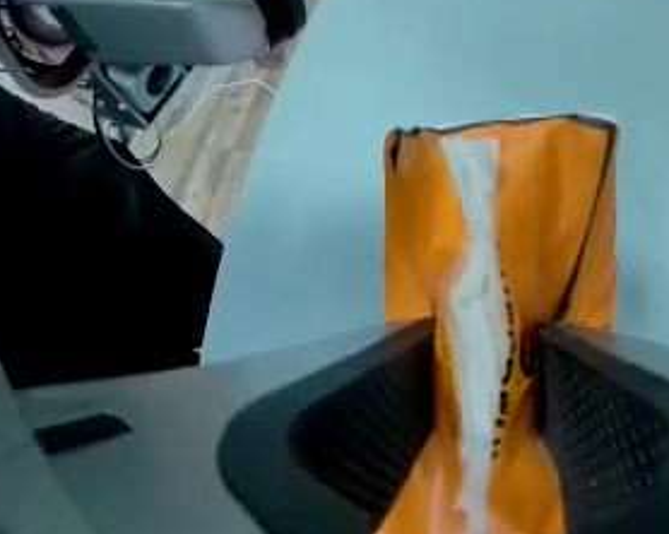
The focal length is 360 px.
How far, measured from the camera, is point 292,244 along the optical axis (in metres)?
0.305

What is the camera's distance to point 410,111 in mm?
283

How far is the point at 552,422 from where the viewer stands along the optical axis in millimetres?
100

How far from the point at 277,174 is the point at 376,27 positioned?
18.4 cm

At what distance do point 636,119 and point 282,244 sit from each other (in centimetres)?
29.8

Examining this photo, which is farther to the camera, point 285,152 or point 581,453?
point 285,152

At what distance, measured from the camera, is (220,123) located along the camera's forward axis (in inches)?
66.74

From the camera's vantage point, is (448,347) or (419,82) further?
(419,82)

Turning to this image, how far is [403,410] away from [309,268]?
0.194 metres

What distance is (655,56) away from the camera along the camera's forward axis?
0.182 meters

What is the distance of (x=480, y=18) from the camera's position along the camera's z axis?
0.274 metres

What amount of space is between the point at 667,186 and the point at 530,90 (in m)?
0.135

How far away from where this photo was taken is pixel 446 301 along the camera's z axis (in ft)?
0.343

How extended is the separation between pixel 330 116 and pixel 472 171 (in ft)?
0.825

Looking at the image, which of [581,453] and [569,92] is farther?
[569,92]

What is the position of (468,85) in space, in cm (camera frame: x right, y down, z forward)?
(10.4, -15.0, 26.3)

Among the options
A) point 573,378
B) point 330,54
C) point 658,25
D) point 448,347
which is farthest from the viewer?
point 330,54

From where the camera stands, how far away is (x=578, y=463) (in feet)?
0.282

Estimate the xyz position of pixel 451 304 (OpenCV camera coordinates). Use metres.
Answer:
(0.032, 0.012, 0.103)

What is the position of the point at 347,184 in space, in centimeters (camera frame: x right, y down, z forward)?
(0.9, -6.5, 29.4)

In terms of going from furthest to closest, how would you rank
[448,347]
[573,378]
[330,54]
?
[330,54] > [448,347] > [573,378]

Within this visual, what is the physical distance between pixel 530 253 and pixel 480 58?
0.251 m

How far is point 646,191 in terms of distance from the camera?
0.180 m
